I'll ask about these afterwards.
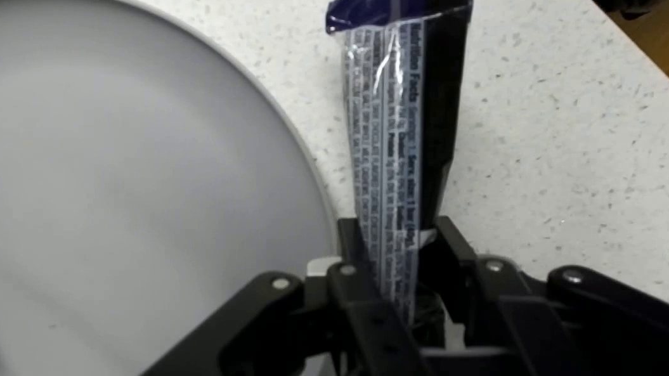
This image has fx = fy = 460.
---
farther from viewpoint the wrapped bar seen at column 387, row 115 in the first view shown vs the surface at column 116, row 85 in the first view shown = the surface at column 116, row 85 in the first view shown
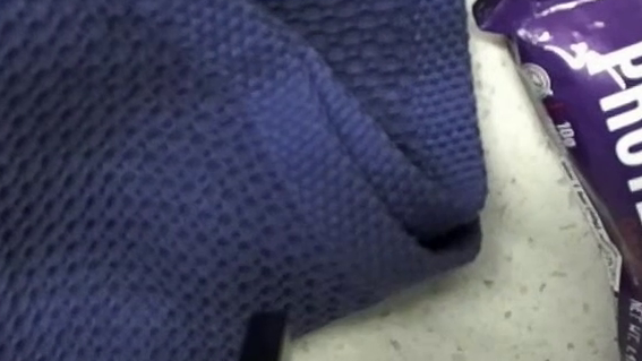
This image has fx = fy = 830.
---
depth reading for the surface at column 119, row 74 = 0.192 meters
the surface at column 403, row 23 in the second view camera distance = 0.197 meters
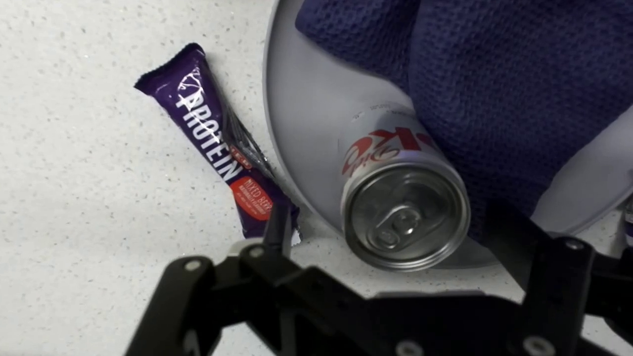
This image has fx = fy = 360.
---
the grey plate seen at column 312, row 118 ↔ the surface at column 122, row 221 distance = 0.170 meters
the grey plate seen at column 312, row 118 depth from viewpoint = 0.239 meters
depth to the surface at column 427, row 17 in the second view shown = 0.196 meters
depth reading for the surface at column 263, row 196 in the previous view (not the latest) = 0.195 meters
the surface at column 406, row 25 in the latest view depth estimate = 0.203 meters
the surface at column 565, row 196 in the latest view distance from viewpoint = 0.255 meters
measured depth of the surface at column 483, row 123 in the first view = 0.218 meters
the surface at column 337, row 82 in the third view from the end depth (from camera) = 0.217 meters
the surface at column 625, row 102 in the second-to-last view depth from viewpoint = 0.187 meters
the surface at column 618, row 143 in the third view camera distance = 0.240 meters
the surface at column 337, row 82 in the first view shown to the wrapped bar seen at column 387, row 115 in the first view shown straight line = 0.082 meters
